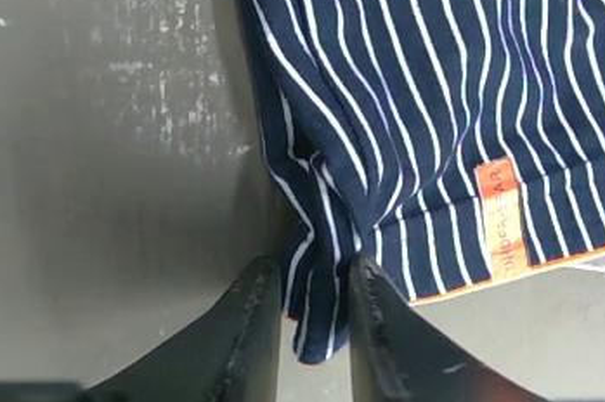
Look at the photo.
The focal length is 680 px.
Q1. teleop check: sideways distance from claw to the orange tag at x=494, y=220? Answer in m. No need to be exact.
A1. Right: 0.04 m.

